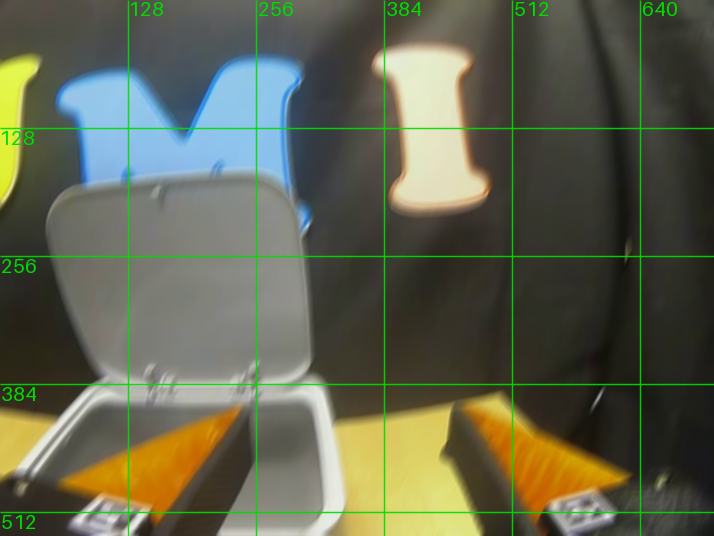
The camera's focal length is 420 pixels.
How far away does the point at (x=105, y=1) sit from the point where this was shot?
approx. 41 cm

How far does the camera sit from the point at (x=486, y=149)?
approx. 61 cm

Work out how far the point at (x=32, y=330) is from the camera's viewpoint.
approx. 48 cm

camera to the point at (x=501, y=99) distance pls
approx. 60 cm

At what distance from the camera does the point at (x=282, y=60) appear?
approx. 51 cm

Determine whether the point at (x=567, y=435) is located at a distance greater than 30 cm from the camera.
yep

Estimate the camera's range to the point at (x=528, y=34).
approx. 58 cm

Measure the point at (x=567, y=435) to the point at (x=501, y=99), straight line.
approx. 80 cm

